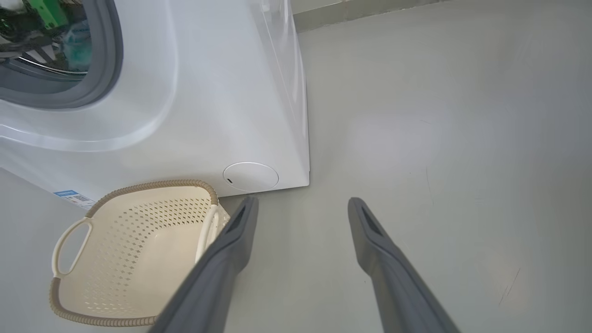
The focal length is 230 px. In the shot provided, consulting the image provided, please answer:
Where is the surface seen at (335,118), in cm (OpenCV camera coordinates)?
(10.0, -11.8, 56.4)

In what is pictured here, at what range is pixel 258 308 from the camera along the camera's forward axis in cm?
36.0

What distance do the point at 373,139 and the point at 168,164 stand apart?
0.411 meters

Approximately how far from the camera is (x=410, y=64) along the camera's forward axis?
619mm

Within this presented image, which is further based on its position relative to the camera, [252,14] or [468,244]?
[468,244]

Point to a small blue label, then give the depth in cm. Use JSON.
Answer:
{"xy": [69, 194], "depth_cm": 47.6}

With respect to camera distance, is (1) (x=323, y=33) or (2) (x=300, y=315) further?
(1) (x=323, y=33)

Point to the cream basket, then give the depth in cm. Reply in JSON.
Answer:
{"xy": [138, 250], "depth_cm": 47.4}

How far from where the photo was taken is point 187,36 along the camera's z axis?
22.5 centimetres

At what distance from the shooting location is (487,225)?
0.347m

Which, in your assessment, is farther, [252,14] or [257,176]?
[257,176]

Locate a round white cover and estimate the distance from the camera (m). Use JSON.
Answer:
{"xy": [250, 176], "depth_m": 0.427}

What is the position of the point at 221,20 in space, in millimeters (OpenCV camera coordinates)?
(-70, -139, 214)

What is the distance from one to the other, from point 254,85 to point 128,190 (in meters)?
0.330

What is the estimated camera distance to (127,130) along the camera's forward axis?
34.8cm

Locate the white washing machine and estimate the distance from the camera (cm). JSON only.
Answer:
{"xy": [207, 93], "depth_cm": 28.0}

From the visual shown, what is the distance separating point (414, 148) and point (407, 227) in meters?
0.171

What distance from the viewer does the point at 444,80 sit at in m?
0.551

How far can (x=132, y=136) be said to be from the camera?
1.157 ft

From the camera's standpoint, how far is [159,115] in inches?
12.70

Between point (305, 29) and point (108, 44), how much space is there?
28.40 inches
